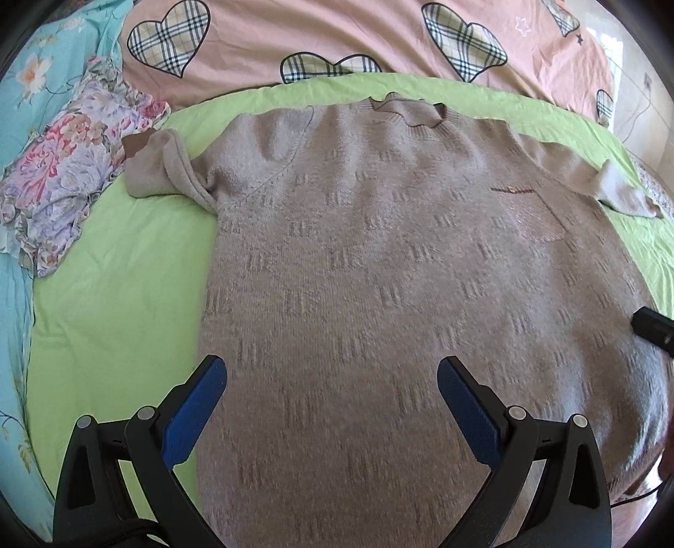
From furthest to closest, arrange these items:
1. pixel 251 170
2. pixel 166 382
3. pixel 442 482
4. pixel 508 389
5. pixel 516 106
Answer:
1. pixel 516 106
2. pixel 251 170
3. pixel 166 382
4. pixel 508 389
5. pixel 442 482

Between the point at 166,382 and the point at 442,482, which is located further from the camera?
the point at 166,382

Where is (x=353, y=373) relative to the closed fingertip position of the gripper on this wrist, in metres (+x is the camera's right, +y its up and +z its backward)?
(0.013, -0.019, -0.022)

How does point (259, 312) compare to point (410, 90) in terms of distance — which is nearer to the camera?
point (259, 312)

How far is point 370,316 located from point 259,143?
24.0cm

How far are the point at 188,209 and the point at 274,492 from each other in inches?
11.42

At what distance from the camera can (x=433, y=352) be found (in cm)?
15.7

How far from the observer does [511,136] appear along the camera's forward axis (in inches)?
11.33

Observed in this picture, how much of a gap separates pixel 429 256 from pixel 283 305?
120mm

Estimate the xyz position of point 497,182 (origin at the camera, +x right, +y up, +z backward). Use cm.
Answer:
(20.3, 12.6, -25.8)

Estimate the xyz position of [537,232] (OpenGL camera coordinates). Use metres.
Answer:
(0.223, 0.057, -0.216)

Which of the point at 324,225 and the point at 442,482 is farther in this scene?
the point at 324,225

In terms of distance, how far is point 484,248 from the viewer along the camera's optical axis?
8.03 inches

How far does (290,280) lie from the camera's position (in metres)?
0.192

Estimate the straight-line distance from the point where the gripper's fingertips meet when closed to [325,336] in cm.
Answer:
3.7

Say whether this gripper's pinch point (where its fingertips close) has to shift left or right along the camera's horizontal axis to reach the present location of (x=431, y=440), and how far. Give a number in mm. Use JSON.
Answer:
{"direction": "right", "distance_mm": 58}

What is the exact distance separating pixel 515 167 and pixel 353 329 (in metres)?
0.329

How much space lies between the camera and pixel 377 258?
201 millimetres

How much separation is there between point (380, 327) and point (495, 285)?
0.106m

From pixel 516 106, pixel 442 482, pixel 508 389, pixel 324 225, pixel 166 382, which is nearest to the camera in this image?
pixel 442 482

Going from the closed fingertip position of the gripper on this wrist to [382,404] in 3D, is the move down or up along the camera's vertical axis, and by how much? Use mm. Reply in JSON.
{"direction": "down", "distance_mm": 35}

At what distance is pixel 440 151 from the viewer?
278mm

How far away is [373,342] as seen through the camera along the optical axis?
16.3 cm

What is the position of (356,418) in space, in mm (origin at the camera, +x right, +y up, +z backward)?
(14, -77, -136)

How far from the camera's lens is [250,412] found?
0.139 metres

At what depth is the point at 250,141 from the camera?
26.3 centimetres

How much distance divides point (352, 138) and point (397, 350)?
0.253 meters
